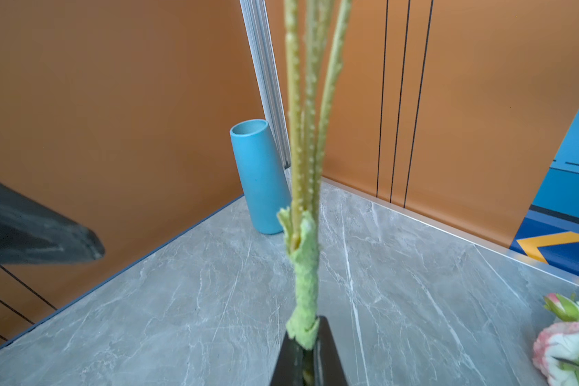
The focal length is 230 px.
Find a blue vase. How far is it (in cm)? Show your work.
Position in the image: (255, 151)
Opposite edges: (246, 121), (277, 232)
Apparent span = sqrt((277 - 246)^2 + (232 - 121)^2) = 115 px
True span: about 22.0 cm
Distance = focal length * true span / apparent span = 230 * 22.0 / 115 = 44.0 cm
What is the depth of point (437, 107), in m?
0.409
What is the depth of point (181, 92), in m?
0.522
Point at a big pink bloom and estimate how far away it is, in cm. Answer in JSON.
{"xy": [560, 339], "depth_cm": 25.3}
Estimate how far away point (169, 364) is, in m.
0.331
